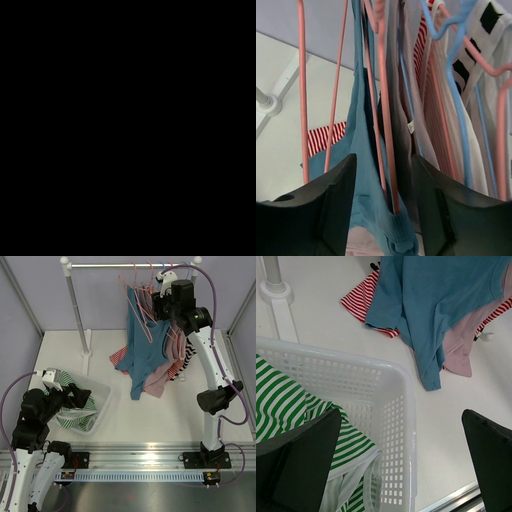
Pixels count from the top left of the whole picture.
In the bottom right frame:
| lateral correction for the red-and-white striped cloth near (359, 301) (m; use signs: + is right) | -0.11 |
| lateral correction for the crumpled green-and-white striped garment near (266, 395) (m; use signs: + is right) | -0.18 |
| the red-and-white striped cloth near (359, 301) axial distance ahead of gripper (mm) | 408 |
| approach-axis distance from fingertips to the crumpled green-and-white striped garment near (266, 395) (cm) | 8 |
